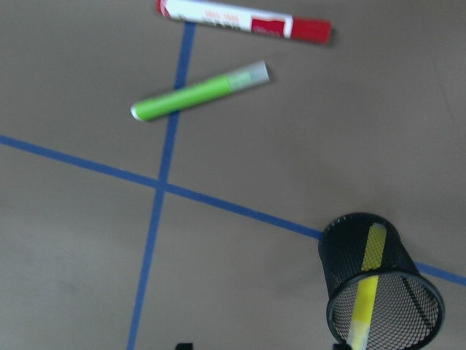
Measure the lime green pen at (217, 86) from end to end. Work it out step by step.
Physical size ≈ 13.1 cm
Edge pixels: (133, 115), (267, 70)
Size in pixels = sqrt((267 - 133)^2 + (115 - 70)^2) = 141 px
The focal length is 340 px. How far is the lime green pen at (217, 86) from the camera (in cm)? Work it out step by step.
Distance from the camera = focal length * physical size / size in pixels = 340 * 13.1 / 141 = 31.6 cm
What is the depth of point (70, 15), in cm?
30.4
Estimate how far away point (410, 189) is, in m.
0.32
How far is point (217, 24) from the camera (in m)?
0.28
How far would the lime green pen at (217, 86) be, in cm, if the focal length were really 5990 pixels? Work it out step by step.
Distance from the camera = focal length * physical size / size in pixels = 5990 * 13.1 / 141 = 556.5 cm
